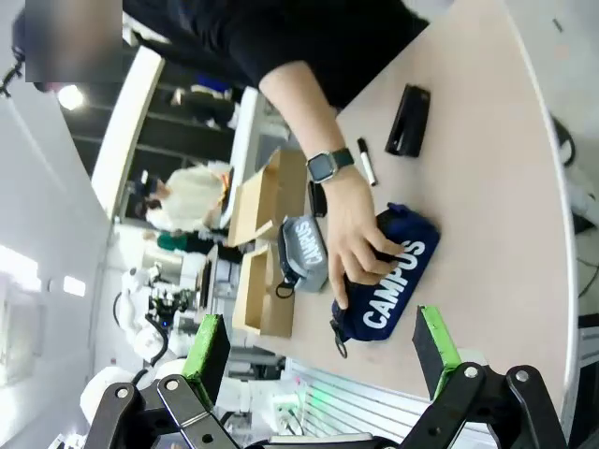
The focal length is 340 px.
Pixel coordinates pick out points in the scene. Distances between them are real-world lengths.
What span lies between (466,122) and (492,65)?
0.295ft

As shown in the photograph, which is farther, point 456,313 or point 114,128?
point 114,128

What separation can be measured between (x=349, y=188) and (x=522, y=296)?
0.884 feet

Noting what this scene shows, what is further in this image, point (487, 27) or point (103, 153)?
point (103, 153)

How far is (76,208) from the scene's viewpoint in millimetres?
3812

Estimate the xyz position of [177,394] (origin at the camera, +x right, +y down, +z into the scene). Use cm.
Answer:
(-3.8, 5.0, 9.2)

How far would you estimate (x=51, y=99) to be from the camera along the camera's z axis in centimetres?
235.6

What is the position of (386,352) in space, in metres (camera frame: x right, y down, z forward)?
(0.135, 0.189, 0.502)

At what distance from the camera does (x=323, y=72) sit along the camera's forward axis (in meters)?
0.748

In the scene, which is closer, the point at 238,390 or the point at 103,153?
the point at 238,390

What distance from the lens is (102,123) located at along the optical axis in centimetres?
566.2

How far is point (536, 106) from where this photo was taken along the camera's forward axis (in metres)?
0.303

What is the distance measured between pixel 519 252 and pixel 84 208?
5.112 metres

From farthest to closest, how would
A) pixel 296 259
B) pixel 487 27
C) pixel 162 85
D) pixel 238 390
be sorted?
pixel 162 85 → pixel 238 390 → pixel 296 259 → pixel 487 27

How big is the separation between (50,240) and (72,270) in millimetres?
1061

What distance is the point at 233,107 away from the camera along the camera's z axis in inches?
146.94

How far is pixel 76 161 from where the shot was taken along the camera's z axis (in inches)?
138.29

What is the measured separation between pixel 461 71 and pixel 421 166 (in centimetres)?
16.2

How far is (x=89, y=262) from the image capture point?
4764mm

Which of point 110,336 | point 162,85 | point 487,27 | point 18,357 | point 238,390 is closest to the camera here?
point 487,27

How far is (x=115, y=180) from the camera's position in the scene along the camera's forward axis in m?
5.898

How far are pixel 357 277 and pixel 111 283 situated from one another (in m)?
6.332

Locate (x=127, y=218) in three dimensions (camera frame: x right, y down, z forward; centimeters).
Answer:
(-334.9, -26.3, 605.9)
